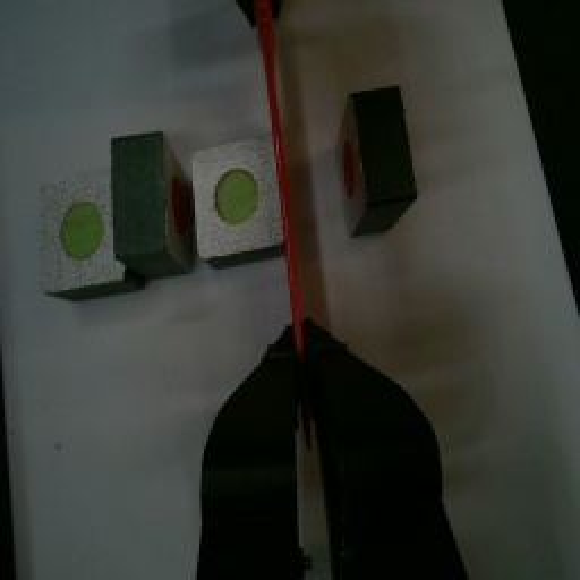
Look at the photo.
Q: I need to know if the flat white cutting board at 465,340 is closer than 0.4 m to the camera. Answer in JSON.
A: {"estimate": true}
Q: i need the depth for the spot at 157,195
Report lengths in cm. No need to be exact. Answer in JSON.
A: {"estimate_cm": 13}
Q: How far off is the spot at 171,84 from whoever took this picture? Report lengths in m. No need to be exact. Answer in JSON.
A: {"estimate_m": 0.16}
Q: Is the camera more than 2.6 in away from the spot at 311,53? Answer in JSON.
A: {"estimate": true}
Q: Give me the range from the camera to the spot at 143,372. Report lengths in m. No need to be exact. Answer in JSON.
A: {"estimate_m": 0.16}
